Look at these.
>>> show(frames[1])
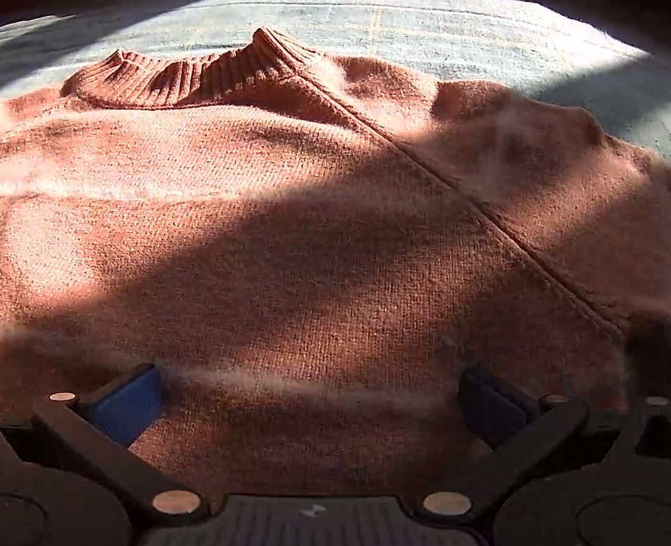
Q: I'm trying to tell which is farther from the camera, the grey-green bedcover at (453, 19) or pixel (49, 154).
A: The grey-green bedcover at (453, 19)
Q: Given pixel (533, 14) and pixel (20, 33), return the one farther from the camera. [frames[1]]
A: Pixel (20, 33)
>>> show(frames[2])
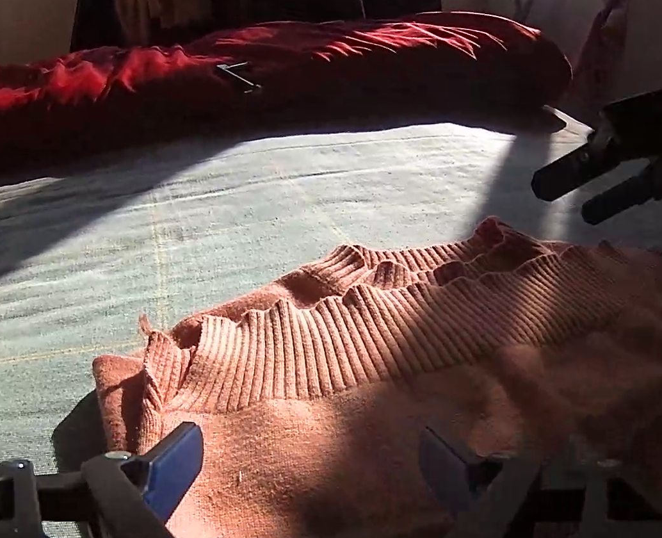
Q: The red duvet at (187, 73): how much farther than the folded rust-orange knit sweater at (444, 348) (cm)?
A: ~46.8 centimetres
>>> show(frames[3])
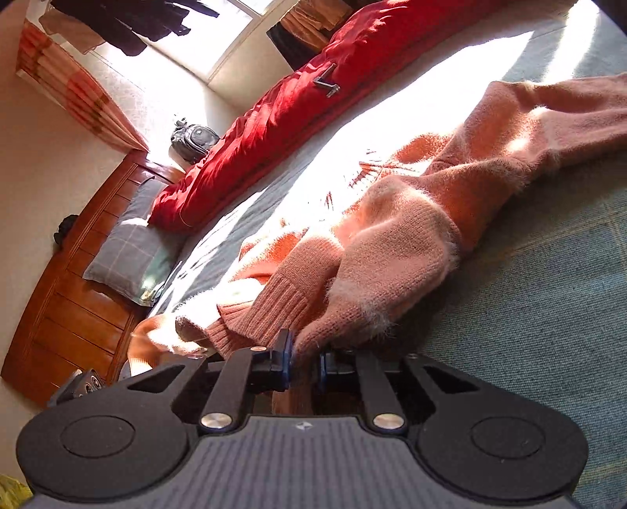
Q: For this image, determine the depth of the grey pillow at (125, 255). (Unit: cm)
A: ~111.4 centimetres
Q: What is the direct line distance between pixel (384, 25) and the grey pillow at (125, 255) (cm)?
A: ~124.9 centimetres
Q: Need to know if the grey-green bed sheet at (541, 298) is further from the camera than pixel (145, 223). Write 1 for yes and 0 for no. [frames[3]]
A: 0
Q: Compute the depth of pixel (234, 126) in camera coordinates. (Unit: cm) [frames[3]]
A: ~111.6 centimetres
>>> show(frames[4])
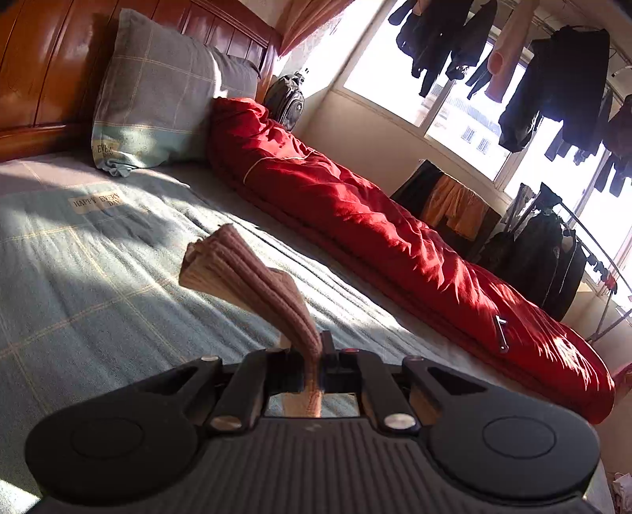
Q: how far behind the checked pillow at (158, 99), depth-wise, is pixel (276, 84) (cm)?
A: ~80.2 centimetres
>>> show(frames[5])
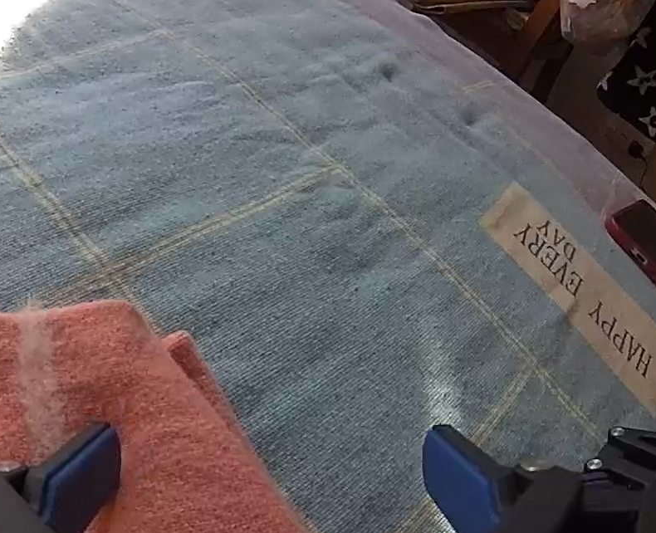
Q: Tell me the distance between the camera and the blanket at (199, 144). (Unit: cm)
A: ~30.7 centimetres
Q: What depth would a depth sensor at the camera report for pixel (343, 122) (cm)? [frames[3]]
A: ~54.8 centimetres
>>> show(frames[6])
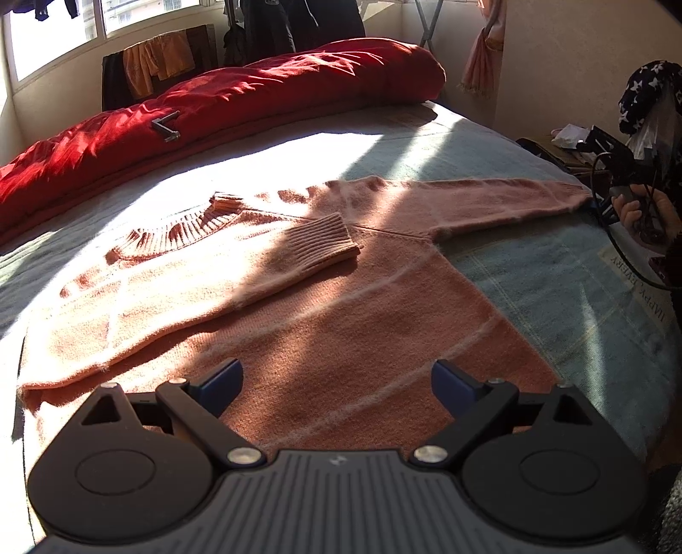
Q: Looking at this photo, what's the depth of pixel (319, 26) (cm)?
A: ~121.9 centimetres
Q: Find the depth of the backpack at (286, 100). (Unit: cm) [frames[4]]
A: ~134.4 centimetres
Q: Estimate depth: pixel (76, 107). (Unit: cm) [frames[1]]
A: ~28.3 centimetres
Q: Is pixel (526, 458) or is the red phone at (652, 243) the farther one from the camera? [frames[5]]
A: The red phone at (652, 243)
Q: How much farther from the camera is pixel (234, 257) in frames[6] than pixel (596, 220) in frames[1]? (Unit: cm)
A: 12.9 centimetres
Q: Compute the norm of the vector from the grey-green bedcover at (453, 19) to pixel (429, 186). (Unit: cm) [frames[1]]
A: ~24.6 centimetres
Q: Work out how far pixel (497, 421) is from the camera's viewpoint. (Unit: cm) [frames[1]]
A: ~10.9 centimetres
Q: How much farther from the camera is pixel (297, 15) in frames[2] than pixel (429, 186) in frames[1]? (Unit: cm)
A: 129.7 centimetres
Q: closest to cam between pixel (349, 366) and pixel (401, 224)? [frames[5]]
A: Pixel (349, 366)
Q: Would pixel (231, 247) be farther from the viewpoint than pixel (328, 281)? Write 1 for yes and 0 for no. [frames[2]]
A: 1
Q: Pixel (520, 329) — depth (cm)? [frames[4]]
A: ~69.6 centimetres
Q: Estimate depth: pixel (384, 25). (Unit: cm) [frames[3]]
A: ~42.9 centimetres
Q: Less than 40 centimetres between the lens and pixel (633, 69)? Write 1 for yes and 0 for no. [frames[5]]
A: 0
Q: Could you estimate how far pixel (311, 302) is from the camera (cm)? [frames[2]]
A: ~32.3 centimetres
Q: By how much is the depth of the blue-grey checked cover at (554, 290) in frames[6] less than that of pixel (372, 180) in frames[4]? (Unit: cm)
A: 188.9 centimetres
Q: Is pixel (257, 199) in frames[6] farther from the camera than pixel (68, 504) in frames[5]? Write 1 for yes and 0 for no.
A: 1
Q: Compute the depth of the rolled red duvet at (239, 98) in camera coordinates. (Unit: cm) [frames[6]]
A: ~58.8 centimetres
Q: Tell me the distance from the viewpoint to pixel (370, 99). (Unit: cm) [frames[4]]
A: ~205.2 centimetres
